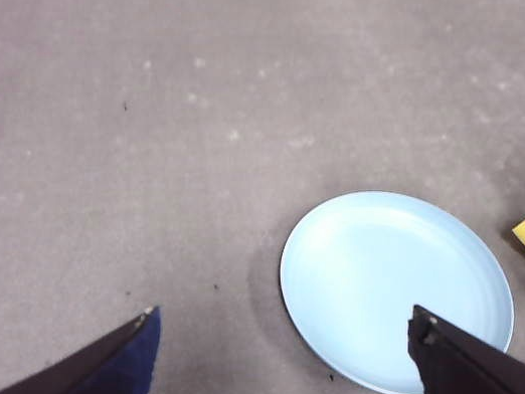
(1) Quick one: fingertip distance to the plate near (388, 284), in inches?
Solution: 11.6 inches.
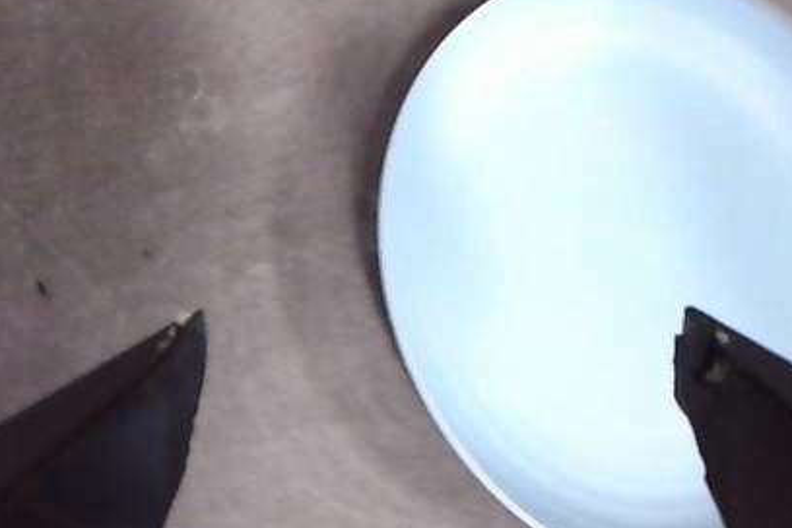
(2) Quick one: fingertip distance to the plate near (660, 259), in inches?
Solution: 7.3 inches.
